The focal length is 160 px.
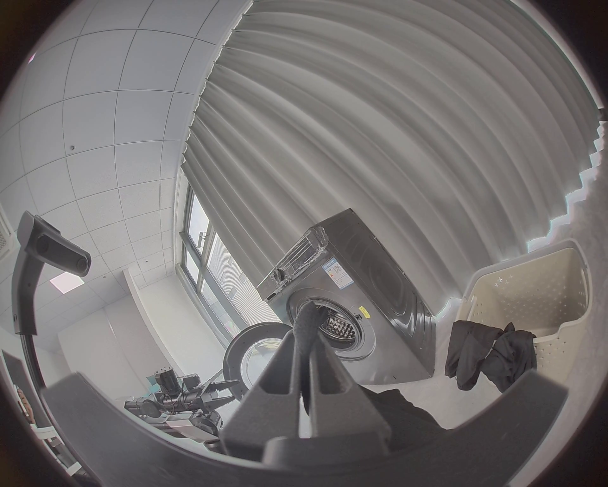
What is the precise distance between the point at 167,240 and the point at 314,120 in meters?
3.444

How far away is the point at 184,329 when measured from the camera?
2.948 metres

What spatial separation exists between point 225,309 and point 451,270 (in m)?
3.189

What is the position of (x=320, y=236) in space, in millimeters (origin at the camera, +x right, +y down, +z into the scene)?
(55, -23, 563)

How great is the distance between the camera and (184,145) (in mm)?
1675

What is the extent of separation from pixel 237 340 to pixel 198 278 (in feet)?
10.443

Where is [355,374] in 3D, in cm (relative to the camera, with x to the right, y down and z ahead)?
(27.3, 70.3, 71.1)

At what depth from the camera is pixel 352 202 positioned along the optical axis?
863mm

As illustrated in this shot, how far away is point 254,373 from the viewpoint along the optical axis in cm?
62.6

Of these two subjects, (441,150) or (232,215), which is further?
(232,215)

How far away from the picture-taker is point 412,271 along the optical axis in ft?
2.606

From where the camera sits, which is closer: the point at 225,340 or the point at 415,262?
the point at 415,262

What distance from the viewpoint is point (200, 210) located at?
231.7 centimetres

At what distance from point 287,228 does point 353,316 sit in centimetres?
82.6

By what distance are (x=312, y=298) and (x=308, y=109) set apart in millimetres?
1031

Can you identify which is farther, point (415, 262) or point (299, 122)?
point (299, 122)

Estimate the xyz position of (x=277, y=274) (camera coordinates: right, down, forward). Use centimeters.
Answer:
(-12.4, 14.1, 73.7)

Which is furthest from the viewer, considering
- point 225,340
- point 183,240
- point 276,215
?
point 225,340

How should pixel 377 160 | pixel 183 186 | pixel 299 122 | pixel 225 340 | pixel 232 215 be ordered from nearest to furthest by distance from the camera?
pixel 377 160
pixel 299 122
pixel 232 215
pixel 183 186
pixel 225 340

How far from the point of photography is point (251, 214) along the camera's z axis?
1398mm

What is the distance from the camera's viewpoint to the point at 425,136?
0.582 metres

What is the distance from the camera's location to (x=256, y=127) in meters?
1.079
